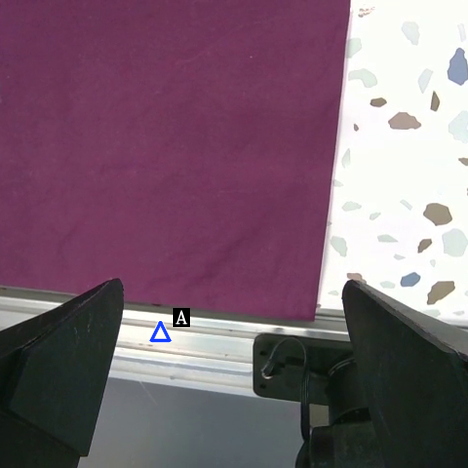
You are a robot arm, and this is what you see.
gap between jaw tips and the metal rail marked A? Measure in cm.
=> 24.8 cm.
